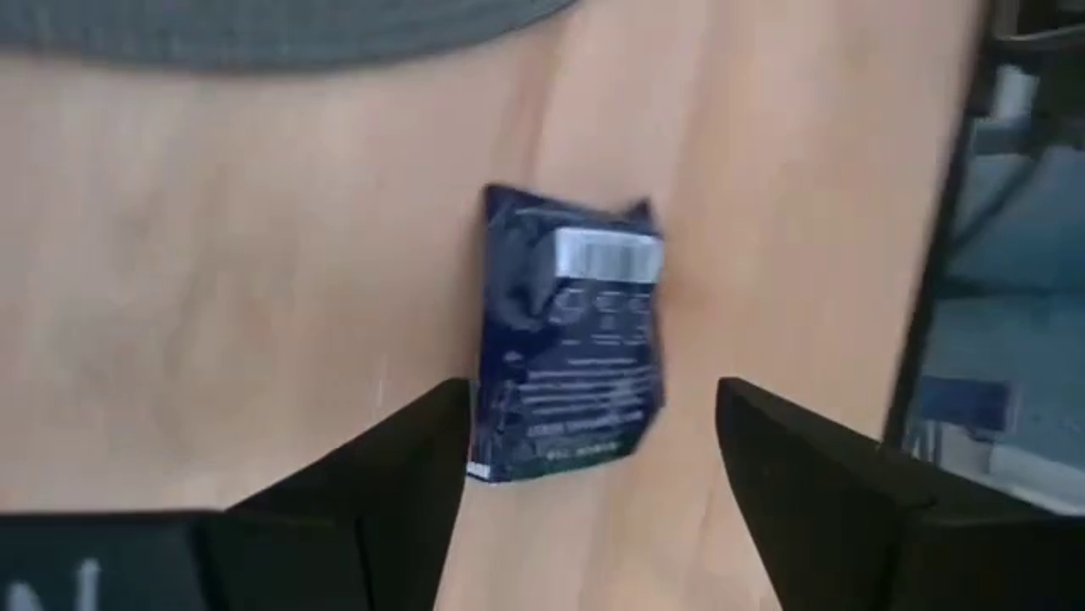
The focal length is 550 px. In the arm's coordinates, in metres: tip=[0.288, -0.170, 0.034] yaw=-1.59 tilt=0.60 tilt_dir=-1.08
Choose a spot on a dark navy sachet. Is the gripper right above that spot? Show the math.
Dark navy sachet: pixel (570, 372)
Spot straight below the gripper: (536, 384)
Gap right in the picture ≈ 0.009 m
Gap up in the picture ≈ 0.002 m
Picture right, in the arm's axes = (cos(yaw), sin(yaw)) = (cos(-1.59), sin(-1.59)) = (-0.019, -1.000)
Picture up, in the arm's axes = (-sin(yaw), cos(yaw)) = (1.000, -0.019)
Move = gap right × picture right + gap up × picture up = 0.009 × (-0.019, -1.000) + 0.002 × (1.000, -0.019) = (0.002, -0.009) m
Goal = tip + move = (0.288, -0.170) + (0.002, -0.009) = (0.290, -0.179) m
Distance to move = √(0.002² + (-0.009)²) = 0.009 m
Lined up (within 0.02 m)? 0.009 < 0.02, so yes
